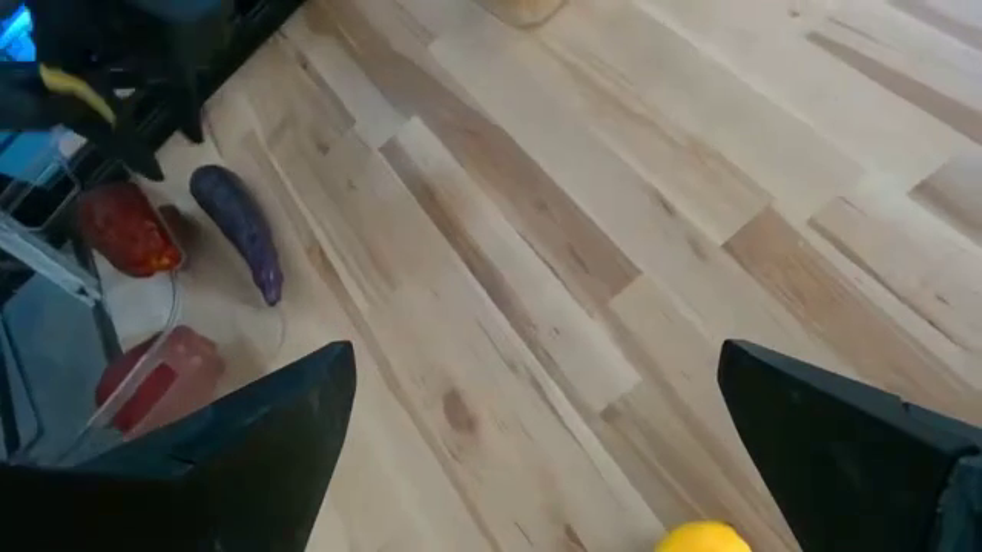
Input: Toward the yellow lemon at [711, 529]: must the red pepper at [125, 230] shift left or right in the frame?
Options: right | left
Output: right
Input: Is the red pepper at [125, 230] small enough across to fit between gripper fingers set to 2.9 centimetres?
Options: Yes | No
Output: No
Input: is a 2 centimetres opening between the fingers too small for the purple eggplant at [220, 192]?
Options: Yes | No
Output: Yes
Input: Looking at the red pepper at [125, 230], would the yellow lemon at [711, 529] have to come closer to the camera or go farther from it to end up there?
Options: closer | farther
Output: farther
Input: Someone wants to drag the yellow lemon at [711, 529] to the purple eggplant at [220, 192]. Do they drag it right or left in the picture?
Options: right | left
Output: left
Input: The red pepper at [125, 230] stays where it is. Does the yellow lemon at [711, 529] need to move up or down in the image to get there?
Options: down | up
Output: up
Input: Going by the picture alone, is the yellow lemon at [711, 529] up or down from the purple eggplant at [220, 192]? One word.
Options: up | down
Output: down
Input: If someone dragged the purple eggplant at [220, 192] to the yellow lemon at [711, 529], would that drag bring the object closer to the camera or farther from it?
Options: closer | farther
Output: closer
